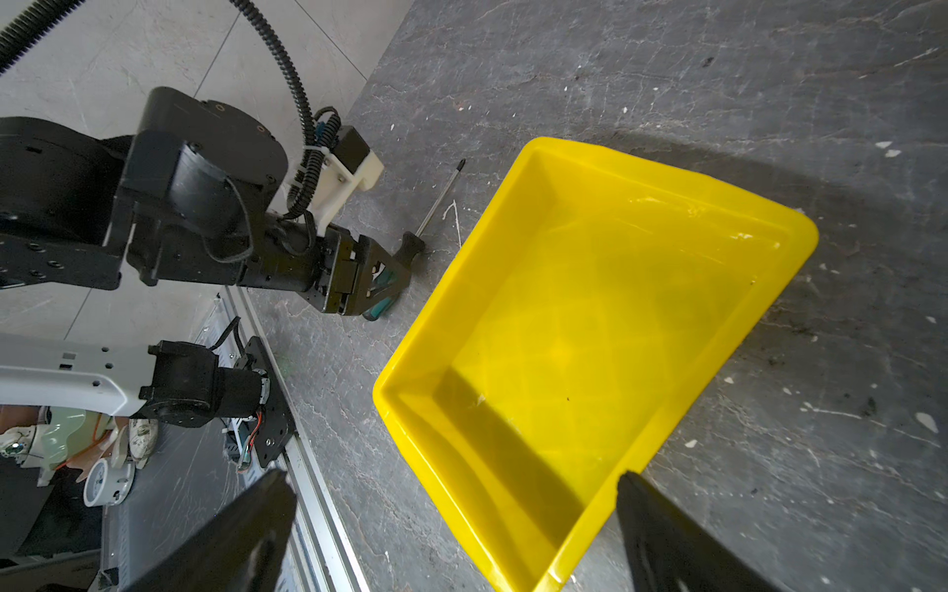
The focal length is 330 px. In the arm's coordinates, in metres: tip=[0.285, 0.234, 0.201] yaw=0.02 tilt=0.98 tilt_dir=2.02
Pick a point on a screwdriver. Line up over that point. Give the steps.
Screwdriver: pixel (413, 245)
Where the gripper would land: (589, 456)
Offset right in the picture ≈ -0.166 m
Offset up in the picture ≈ 0.211 m
Picture right, in the arm's axes = (cos(yaw), sin(yaw)) = (cos(0.02), sin(0.02)) = (1.000, 0.020)
Picture up, in the arm's axes = (-sin(yaw), cos(yaw)) = (-0.020, 1.000)
Move = offset right * picture right + offset up * picture up = -0.166 * (1.000, 0.020) + 0.211 * (-0.020, 1.000) = (-0.170, 0.208) m
Goal = tip + move = (0.285, 0.234) + (-0.170, 0.208) = (0.115, 0.442) m
Distance to move = sqrt((-0.170)^2 + 0.208^2) = 0.269 m
Lined up already (within 0.02 m)? 0.269 >= 0.02, so no
